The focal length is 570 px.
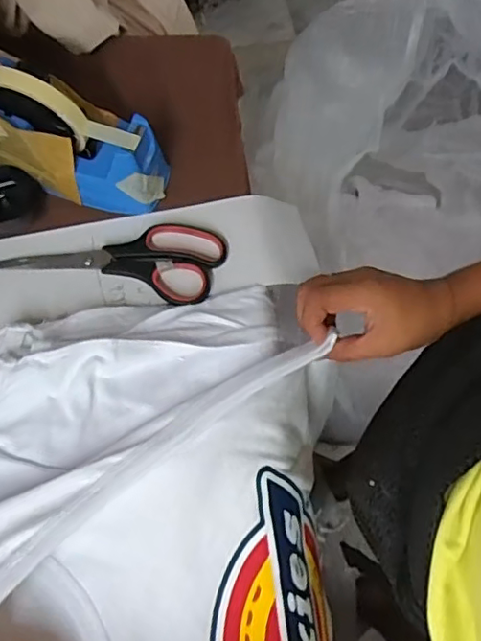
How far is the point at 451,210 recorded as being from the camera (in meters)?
0.647

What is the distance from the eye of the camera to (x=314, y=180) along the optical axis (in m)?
0.627

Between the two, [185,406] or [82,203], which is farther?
[82,203]

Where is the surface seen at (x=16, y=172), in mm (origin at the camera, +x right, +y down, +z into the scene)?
(-183, -120, 453)

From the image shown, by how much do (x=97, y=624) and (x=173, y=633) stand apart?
0.047 m

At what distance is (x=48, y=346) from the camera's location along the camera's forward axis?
0.390 m

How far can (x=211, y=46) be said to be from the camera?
0.512m

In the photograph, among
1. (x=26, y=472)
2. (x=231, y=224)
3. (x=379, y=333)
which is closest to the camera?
(x=26, y=472)

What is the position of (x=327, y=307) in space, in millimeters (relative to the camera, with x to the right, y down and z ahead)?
(61, -10, 406)

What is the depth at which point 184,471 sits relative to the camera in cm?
38.4

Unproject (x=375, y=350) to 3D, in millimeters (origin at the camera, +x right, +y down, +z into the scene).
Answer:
(100, 22, 427)

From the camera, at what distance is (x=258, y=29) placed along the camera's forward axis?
1.395m

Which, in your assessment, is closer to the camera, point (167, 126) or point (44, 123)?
point (44, 123)

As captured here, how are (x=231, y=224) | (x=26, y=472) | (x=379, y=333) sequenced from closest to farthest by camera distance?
(x=26, y=472) < (x=379, y=333) < (x=231, y=224)

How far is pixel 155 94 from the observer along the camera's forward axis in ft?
1.624

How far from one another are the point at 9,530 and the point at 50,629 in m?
0.070

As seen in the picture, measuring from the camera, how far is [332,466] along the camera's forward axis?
114.3 cm

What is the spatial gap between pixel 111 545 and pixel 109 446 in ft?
0.201

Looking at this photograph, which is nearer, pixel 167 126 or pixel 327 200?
pixel 167 126

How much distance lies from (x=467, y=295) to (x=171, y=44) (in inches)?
13.42

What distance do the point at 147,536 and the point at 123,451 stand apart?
5.5cm

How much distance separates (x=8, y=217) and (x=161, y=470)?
242mm

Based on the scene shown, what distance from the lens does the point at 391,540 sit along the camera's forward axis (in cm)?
34.2
